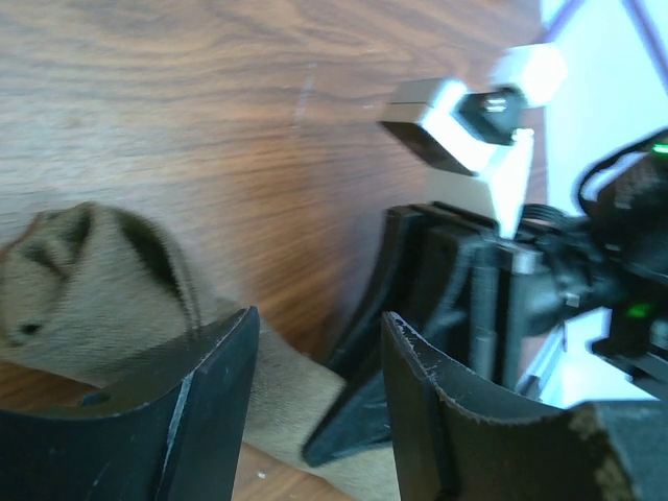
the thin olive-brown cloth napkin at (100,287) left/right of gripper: Left.
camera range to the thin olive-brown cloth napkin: 0.121 metres.
